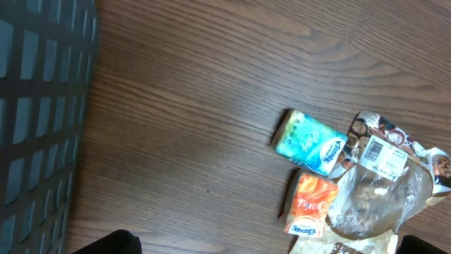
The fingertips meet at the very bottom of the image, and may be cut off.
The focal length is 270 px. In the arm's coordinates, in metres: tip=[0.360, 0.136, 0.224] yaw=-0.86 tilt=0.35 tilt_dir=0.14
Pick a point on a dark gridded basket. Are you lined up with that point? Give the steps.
Dark gridded basket: pixel (40, 125)
Spot straight below the gripper: (227, 147)
Offset right in the picture ≈ -0.130 m
Offset up in the picture ≈ 0.035 m
Picture right, in the arm's axes = (cos(yaw), sin(yaw)) = (cos(-0.86), sin(-0.86)) = (0.652, -0.758)
Picture up, in the arm's axes = (-sin(yaw), cos(yaw)) = (0.758, 0.652)
Move = offset right × picture right + offset up × picture up = -0.130 × (0.652, -0.758) + 0.035 × (0.758, 0.652) = (-0.058, 0.121) m
Target = tip + move = (0.360, 0.136) + (-0.058, 0.121) = (0.302, 0.257) m
Distance to move = √((-0.058)² + 0.121²) = 0.134 m
Lined up (within 0.02 m)? 0.134 ≥ 0.02, so no
